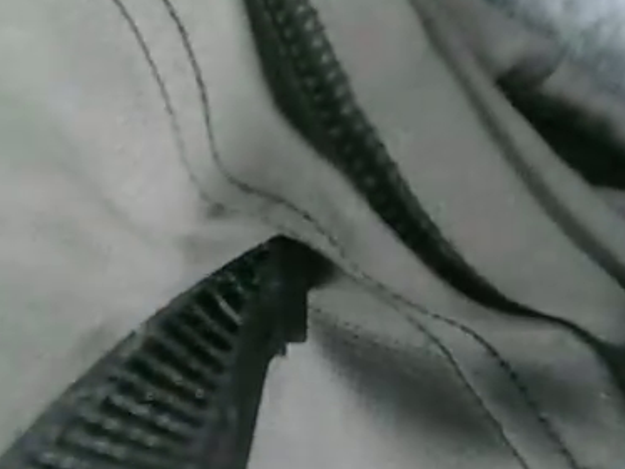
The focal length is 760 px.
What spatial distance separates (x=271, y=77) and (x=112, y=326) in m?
0.061

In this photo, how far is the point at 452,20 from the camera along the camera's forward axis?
0.346 feet

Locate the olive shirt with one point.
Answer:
(87, 87)

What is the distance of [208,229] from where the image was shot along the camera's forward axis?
12.9 centimetres

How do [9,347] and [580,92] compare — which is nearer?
[580,92]

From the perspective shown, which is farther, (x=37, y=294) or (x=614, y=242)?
(x=37, y=294)

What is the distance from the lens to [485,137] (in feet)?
0.347

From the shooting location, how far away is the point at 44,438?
9.0cm

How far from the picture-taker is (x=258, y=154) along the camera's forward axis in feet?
0.376

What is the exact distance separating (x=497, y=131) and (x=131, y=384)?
2.33 inches

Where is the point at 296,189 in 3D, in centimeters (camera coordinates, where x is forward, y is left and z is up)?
(11.6, 0.2, 0.7)

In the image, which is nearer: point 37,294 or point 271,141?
point 271,141

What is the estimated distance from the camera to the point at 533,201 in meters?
0.107

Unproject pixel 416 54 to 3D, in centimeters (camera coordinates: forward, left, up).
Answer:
(10.3, -1.5, 2.5)

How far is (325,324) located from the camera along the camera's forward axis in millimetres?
126

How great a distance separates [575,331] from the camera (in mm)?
111
